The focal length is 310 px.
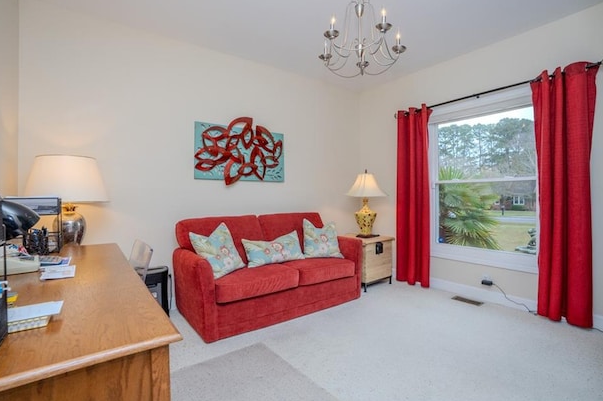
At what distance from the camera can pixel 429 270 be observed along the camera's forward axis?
3571mm

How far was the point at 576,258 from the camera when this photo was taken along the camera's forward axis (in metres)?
2.44

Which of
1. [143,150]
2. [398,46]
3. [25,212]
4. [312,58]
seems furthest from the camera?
[312,58]

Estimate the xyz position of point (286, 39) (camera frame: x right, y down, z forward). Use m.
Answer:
(-0.14, -1.55, 2.99)

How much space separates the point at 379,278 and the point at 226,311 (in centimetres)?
196

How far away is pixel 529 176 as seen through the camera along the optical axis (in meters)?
2.91

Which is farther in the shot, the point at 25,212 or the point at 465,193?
the point at 465,193

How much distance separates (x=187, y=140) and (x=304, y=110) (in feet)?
5.03

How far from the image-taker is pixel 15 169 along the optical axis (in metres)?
2.28

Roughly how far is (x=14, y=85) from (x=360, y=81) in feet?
11.3

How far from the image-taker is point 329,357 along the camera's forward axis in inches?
81.3

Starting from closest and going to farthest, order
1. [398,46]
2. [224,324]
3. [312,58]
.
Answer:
[398,46]
[224,324]
[312,58]

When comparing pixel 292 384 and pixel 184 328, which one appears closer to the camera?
pixel 292 384

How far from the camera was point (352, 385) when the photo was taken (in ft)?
5.78

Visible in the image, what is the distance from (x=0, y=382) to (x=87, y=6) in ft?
9.50

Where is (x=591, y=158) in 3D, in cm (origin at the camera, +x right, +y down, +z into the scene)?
(238, -34, 250)

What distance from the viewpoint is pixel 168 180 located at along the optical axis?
2967 millimetres

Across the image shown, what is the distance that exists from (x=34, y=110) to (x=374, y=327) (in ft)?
10.3

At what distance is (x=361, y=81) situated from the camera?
4073 millimetres

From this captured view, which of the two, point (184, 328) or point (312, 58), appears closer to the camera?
point (184, 328)

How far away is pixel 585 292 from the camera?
2415mm

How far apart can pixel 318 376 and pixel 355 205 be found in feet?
9.46

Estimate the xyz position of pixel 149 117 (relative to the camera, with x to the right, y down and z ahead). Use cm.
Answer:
(-139, -76, 287)
